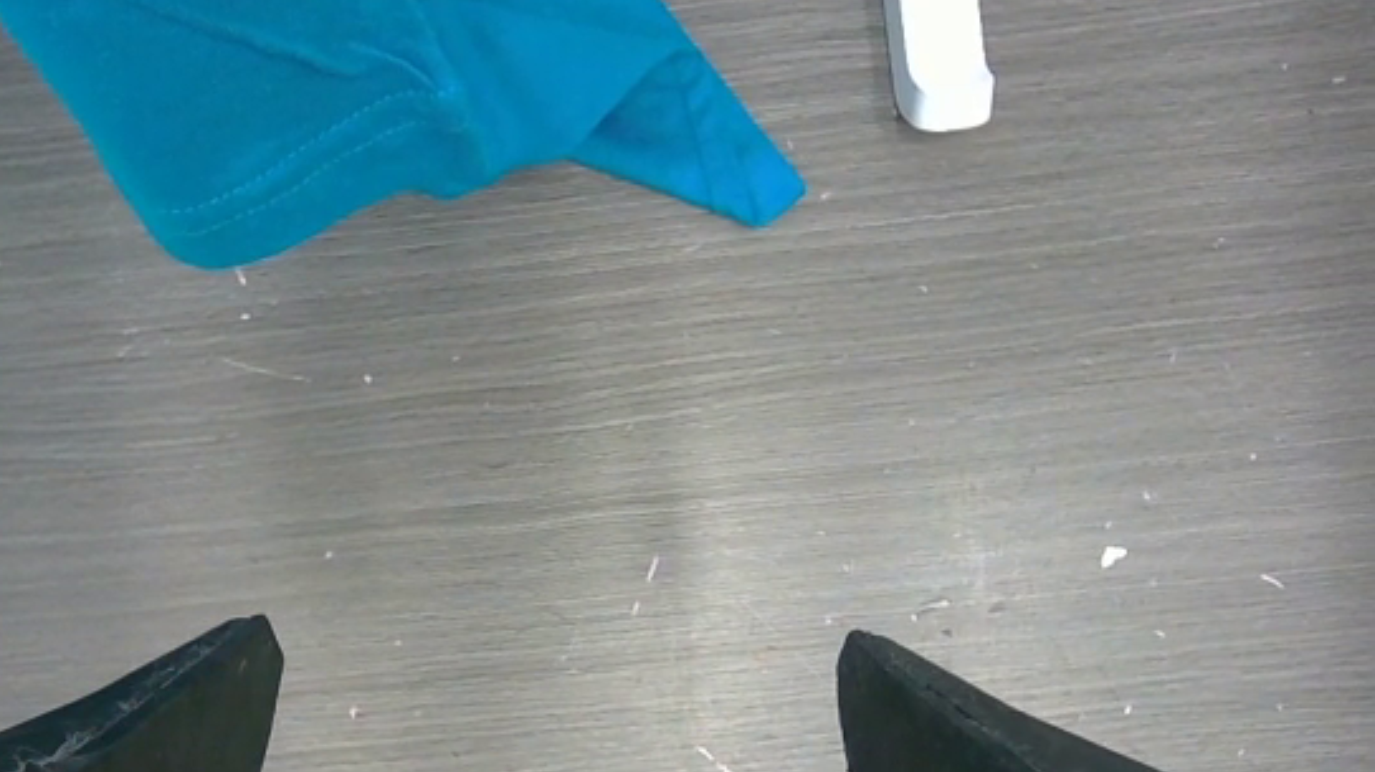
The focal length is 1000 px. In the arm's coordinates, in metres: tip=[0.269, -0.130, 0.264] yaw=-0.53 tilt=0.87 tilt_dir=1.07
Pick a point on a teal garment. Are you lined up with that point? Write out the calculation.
Teal garment: at (482, 36)
Going straight down, the gripper lands at: (580, 565)
Gap right in the image: about -0.038 m
Gap up in the image: about 0.197 m
Image right, in the arm's axes = (cos(yaw), sin(yaw)) = (cos(-0.53), sin(-0.53)) = (0.863, -0.506)
Image up, in the arm's axes = (-sin(yaw), cos(yaw)) = (0.506, 0.863)
Move = gap right * image right + gap up * image up = -0.038 * (0.863, -0.506) + 0.197 * (0.506, 0.863) = (0.067, 0.189) m
Target = tip + move = (0.269, -0.130) + (0.067, 0.189) = (0.336, 0.059) m
Length of the move = sqrt(0.067^2 + 0.189^2) = 0.201 m
Lined up (within 0.02 m)? 0.201 >= 0.02, so no
